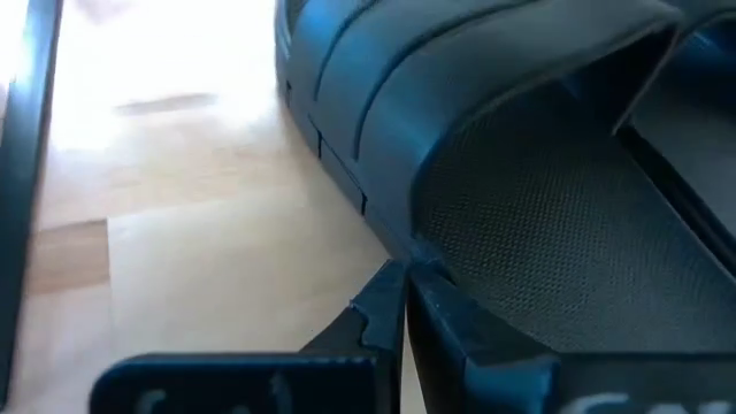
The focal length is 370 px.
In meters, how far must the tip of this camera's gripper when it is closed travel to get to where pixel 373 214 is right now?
0.02

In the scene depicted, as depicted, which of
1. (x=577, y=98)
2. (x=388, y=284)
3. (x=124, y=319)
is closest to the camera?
(x=388, y=284)

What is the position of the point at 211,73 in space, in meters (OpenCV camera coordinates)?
(-0.070, -0.060, 0.161)

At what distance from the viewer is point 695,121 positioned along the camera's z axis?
0.16 m

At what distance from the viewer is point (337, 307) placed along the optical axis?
124 mm

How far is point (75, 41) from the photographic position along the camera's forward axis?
0.15m

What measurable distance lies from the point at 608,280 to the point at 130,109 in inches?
7.17

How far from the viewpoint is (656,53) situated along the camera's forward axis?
12.3 cm

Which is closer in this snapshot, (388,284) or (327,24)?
(388,284)

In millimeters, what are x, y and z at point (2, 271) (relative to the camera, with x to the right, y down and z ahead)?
(-110, 18, 110)

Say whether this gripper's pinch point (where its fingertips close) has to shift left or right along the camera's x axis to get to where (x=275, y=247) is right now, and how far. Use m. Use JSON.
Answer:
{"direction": "left", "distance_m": 0.044}

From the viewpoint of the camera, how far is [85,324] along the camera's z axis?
10.7 centimetres

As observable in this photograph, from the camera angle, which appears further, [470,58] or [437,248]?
[437,248]

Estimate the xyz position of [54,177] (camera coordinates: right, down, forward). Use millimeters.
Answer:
(-107, -11, 124)

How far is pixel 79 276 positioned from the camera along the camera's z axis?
0.371 feet

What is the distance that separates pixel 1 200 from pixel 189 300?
0.07 m

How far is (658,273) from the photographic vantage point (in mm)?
120

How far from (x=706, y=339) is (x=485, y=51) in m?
0.11

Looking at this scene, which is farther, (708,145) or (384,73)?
(708,145)

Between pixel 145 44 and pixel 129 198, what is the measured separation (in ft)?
0.26

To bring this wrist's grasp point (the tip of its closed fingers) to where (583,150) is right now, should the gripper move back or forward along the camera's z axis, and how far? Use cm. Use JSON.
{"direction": "forward", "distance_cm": 3.0}

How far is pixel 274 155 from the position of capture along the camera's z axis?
0.15 m

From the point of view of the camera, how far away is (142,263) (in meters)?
0.12

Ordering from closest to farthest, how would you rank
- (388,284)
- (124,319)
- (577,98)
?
(388,284) < (124,319) < (577,98)

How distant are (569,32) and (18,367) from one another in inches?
6.77

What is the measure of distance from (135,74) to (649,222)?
0.20 meters

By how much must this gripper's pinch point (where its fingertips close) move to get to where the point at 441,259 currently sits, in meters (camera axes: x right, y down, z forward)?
(0.011, -0.004, 0.002)
